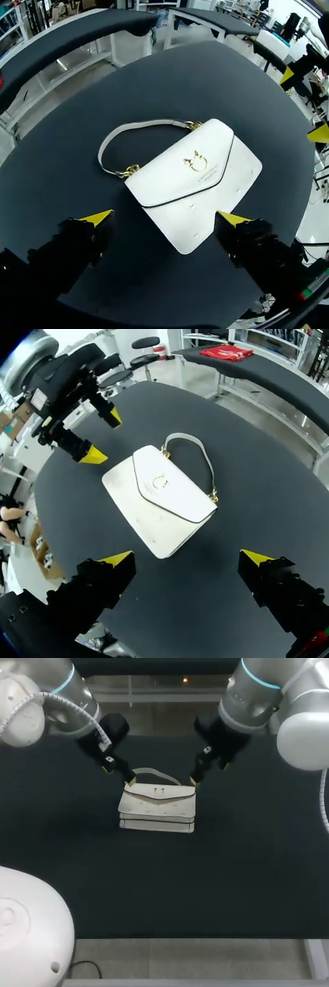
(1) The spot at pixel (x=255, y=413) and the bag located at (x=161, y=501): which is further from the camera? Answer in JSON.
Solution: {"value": "spot at pixel (x=255, y=413)"}
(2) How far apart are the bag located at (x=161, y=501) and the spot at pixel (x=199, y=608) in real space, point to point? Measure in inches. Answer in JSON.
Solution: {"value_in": 9}
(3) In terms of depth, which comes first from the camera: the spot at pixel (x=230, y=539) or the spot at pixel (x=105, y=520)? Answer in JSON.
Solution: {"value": "spot at pixel (x=230, y=539)"}
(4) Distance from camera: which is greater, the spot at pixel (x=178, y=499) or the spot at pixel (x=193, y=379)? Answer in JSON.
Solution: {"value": "spot at pixel (x=193, y=379)"}
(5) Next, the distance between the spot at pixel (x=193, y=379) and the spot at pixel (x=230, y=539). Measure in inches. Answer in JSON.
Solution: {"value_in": 93}
